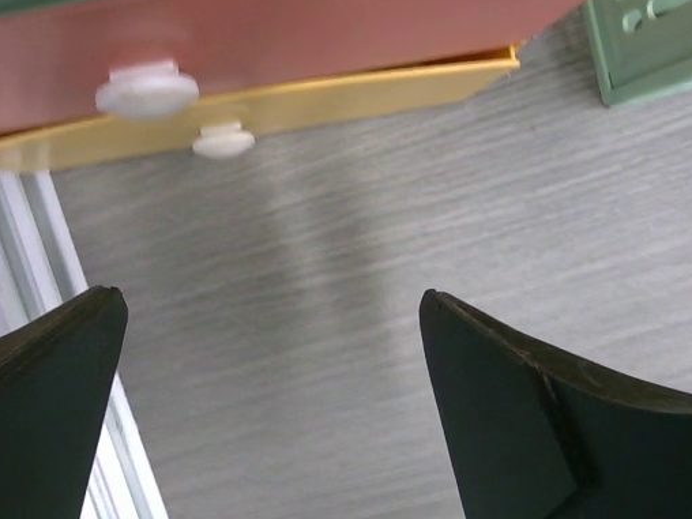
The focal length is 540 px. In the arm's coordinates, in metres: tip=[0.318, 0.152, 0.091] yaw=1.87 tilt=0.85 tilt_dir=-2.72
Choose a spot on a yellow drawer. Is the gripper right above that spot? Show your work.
Yellow drawer: pixel (271, 109)
Spot straight below the gripper: (297, 274)
Gap right in the picture ~ -0.004 m
Gap up in the picture ~ 0.059 m
Picture right, in the arm's axes = (cos(yaw), sin(yaw)) = (cos(1.87), sin(1.87)) = (-0.295, 0.956)
Picture up, in the arm's axes = (-sin(yaw), cos(yaw)) = (-0.956, -0.295)
Move = gap right * picture right + gap up * picture up = -0.004 * (-0.295, 0.956) + 0.059 * (-0.956, -0.295) = (-0.055, -0.021) m
Goal = tip + move = (0.318, 0.152) + (-0.055, -0.021) = (0.263, 0.131) m
Length of the move = sqrt((-0.055)**2 + (-0.021)**2) = 0.059 m
Lined up (within 0.02 m)? 0.059 >= 0.02, so no
